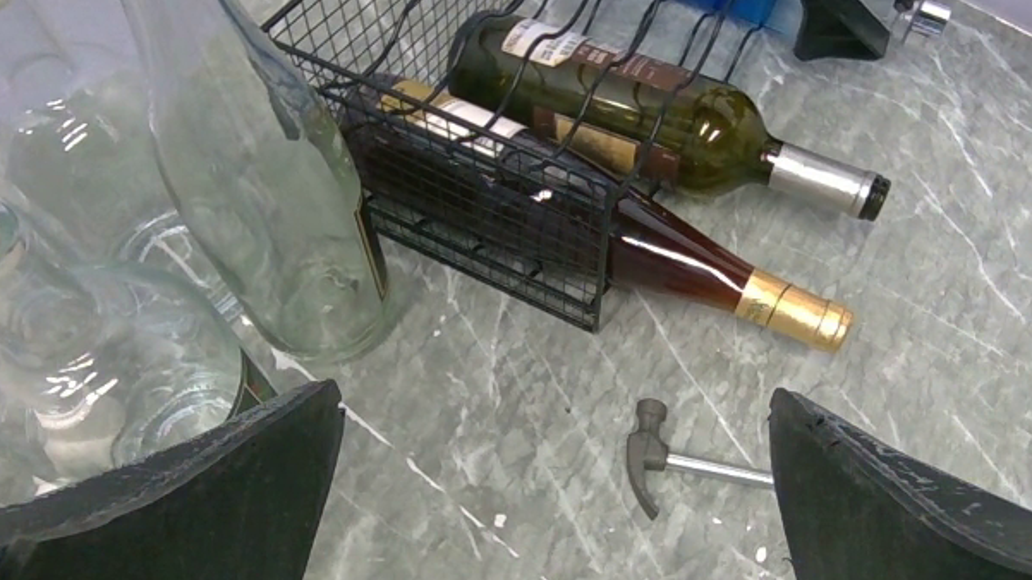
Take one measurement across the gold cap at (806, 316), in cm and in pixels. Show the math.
Actual size ≈ 6.2 cm
Edges: (743, 290), (846, 333)
Apparent size = √((846 − 743)² + (333 − 290)²) = 112 px
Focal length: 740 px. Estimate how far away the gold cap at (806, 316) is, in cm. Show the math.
Distance = focal length × actual size ÷ apparent size = 740 × 6.2 ÷ 112 = 41.0 cm
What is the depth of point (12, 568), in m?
0.064
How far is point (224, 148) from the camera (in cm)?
30.0
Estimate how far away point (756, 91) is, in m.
0.572
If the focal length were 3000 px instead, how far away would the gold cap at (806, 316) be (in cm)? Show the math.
Distance = focal length × actual size ÷ apparent size = 3000 × 6.2 ÷ 112 = 166.1 cm
